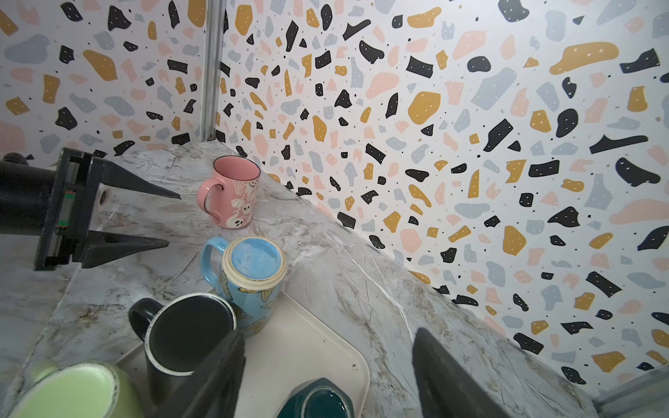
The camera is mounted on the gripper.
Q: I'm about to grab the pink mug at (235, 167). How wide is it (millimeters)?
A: 99 millimeters wide.
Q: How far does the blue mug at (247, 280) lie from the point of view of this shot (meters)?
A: 0.279 meters.
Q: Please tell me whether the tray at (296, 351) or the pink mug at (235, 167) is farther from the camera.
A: The farther one is the pink mug.
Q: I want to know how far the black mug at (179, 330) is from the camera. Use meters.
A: It's roughly 0.233 meters from the lens.
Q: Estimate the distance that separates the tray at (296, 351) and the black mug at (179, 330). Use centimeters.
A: Somewhere around 17.7 centimeters.
